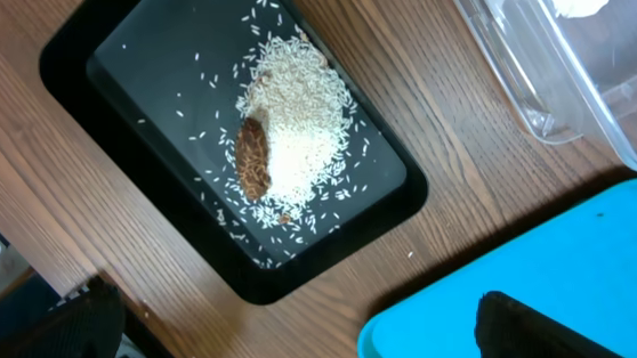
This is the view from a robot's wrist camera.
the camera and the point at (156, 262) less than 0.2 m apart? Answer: no
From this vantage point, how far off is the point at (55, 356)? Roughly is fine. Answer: about 7 cm
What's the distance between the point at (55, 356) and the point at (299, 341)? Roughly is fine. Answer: about 34 cm
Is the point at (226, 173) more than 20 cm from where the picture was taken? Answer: yes
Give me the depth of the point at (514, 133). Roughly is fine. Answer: about 30 cm
